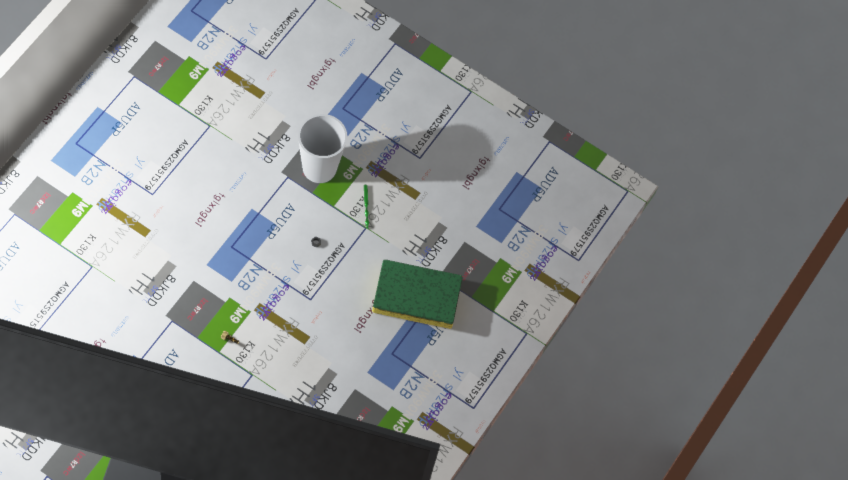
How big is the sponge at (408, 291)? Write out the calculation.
Physical size ≈ 11.3 cm
Endpoints: (377, 285), (457, 302)
Size in the image = √((457 - 377)² + (302 - 285)²) = 82 px
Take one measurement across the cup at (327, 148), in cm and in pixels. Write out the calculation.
Physical size ≈ 6.1 cm
Endpoints: (300, 148), (343, 148)
Size in the image = 343 - 300 = 43 px
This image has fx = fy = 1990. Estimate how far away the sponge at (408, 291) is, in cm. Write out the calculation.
Distance = focal length · physical size / size in the image = 1990 · 11.3 / 82 = 274.2 cm
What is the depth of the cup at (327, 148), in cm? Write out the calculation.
Distance = focal length · physical size / size in the image = 1990 · 6.1 / 43 = 282.3 cm
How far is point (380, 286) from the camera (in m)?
2.735
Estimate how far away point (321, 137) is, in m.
2.797
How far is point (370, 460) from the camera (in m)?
2.214
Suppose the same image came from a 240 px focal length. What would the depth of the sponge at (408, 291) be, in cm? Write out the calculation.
Distance = focal length · physical size / size in the image = 240 · 11.3 / 82 = 33.1 cm
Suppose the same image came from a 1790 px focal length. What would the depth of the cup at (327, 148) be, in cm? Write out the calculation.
Distance = focal length · physical size / size in the image = 1790 · 6.1 / 43 = 253.9 cm
